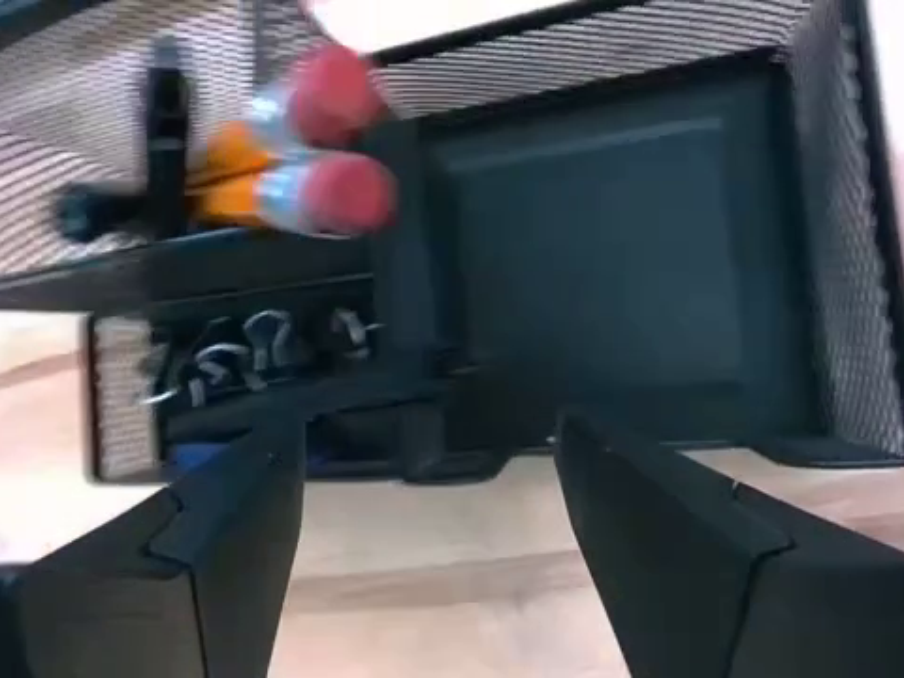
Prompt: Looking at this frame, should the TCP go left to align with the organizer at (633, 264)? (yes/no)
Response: No

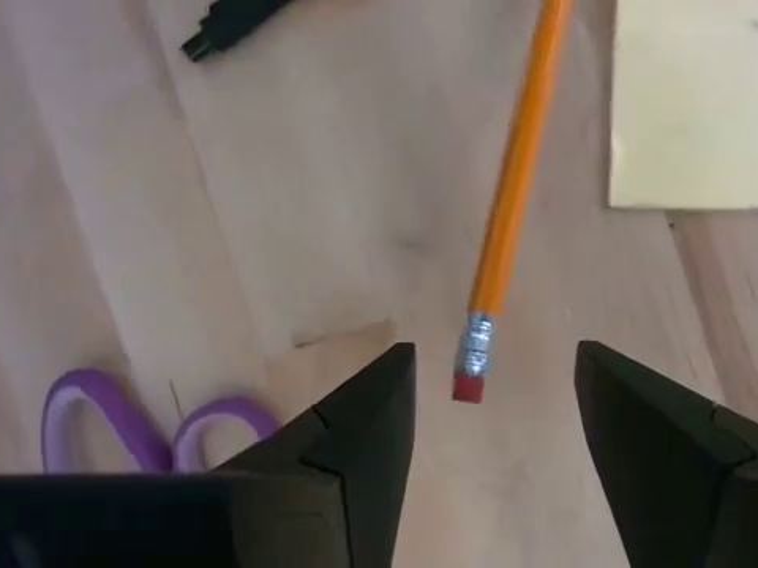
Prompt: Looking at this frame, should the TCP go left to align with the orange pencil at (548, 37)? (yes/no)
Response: No

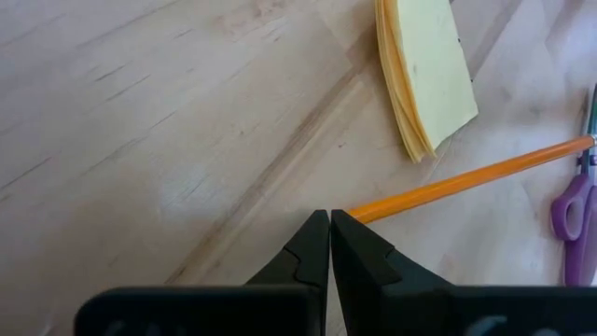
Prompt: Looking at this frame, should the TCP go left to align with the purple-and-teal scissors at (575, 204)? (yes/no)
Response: No

